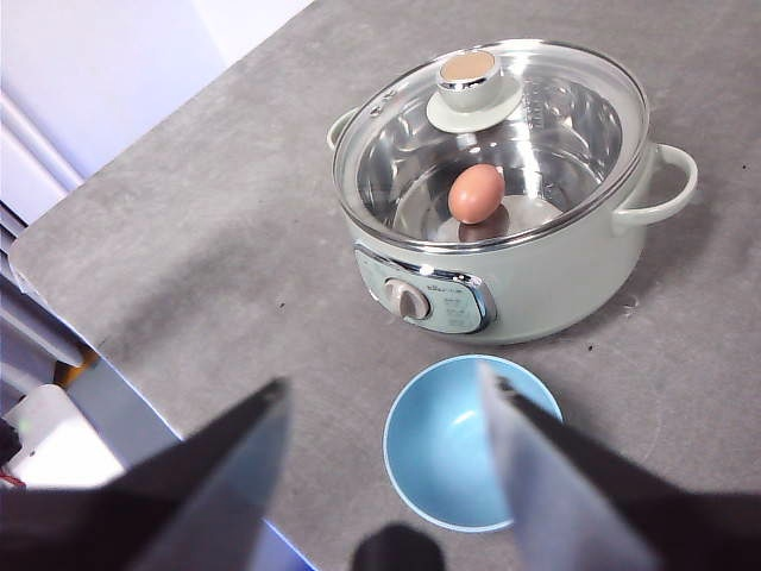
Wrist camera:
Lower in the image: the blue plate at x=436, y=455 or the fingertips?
the blue plate at x=436, y=455
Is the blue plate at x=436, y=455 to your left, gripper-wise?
no
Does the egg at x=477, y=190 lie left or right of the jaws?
right
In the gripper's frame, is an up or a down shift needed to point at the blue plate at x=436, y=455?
down
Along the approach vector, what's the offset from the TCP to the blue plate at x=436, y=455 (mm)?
about 208 mm
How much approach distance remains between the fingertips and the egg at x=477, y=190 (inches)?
about 13.1 in
